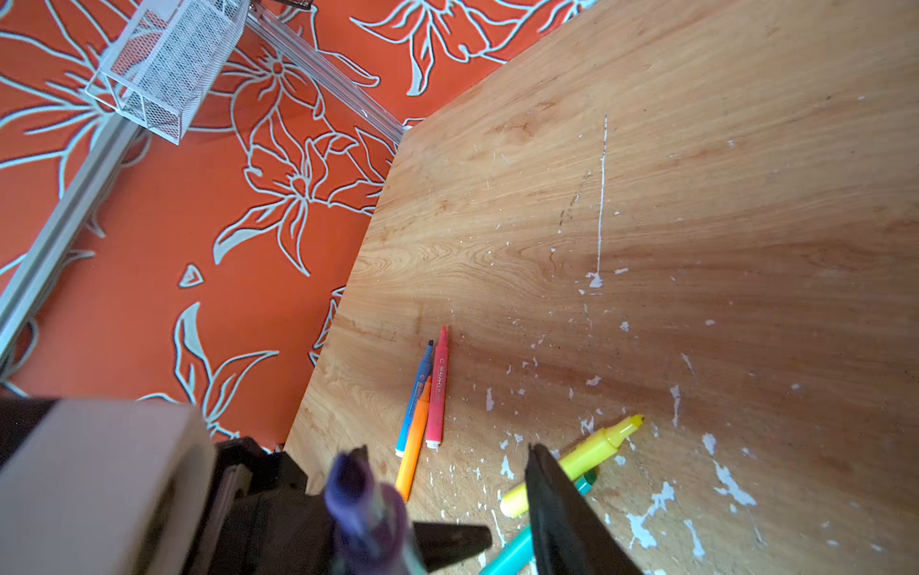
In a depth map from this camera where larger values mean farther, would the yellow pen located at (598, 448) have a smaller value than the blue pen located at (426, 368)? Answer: yes
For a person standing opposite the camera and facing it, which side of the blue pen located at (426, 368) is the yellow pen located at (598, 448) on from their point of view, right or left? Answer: left
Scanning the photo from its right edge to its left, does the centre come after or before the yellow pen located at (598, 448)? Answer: after
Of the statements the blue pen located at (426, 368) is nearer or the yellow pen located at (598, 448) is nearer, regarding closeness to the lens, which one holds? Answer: the yellow pen is nearer
